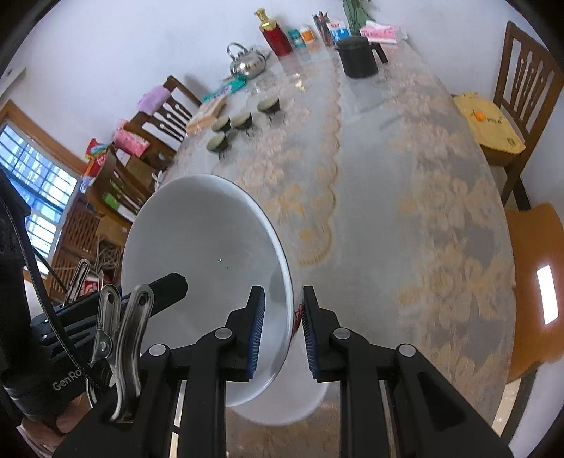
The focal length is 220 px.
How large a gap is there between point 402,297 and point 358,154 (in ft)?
0.77

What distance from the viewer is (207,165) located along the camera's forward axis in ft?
1.68

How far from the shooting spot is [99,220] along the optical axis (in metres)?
1.52

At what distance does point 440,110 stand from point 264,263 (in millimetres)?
440

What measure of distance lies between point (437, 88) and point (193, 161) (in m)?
0.66

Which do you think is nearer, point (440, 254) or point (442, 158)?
point (440, 254)

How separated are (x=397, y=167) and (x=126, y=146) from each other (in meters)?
2.02

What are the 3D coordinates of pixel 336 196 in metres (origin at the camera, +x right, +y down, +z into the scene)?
(0.080, -0.059, 0.313)

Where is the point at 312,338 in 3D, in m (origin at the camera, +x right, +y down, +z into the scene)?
(0.012, 0.041, 0.080)

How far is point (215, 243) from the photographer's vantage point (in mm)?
150

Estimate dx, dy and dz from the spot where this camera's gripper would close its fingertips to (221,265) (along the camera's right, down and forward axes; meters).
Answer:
(-0.046, -0.015, 0.026)

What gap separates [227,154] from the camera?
48.9 centimetres

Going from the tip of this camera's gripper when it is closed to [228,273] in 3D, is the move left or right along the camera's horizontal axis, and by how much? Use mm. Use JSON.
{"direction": "left", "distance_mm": 41}

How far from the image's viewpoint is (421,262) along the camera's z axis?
0.733 feet

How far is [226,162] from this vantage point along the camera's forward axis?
1.558 feet

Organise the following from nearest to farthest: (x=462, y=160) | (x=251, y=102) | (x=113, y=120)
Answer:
(x=462, y=160) < (x=251, y=102) < (x=113, y=120)

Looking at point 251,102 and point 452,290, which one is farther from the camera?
point 251,102

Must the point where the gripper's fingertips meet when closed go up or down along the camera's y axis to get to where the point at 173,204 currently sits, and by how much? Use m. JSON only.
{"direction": "up", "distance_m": 0.058}

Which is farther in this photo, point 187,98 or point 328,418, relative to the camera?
point 187,98

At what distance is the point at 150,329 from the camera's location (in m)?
0.12

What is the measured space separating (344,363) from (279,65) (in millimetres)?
926

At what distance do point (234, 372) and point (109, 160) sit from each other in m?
1.11

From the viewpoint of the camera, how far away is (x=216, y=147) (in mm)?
475

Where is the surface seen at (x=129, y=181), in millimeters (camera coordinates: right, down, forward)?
(-800, -288, 905)

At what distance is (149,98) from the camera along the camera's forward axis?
788 mm

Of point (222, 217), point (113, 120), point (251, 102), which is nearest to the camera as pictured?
point (222, 217)

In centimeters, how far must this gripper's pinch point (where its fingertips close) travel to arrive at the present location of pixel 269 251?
2.9
